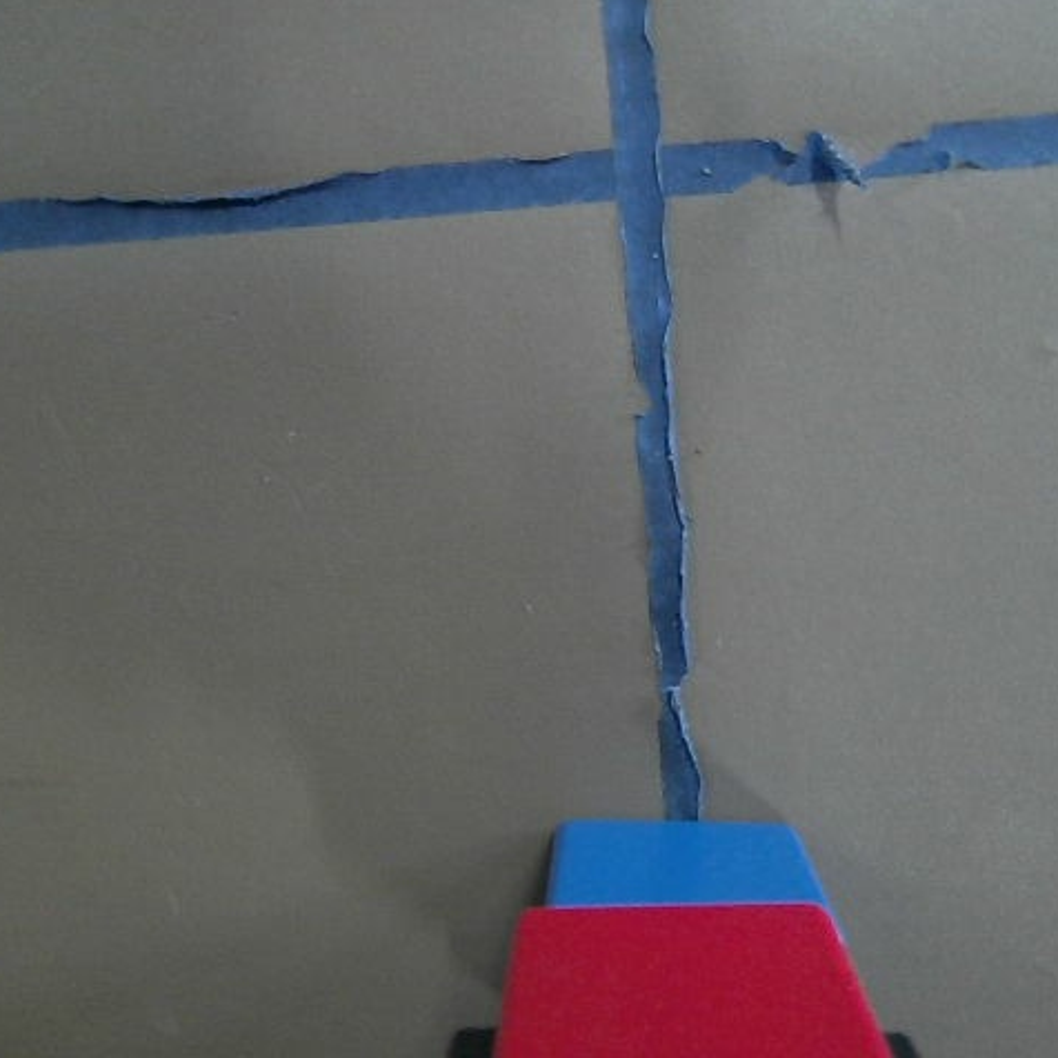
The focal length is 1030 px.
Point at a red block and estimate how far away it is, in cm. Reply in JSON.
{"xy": [645, 981], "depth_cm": 15.1}
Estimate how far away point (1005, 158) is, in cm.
20.7
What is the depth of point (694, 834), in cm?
21.2
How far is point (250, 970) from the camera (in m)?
0.222
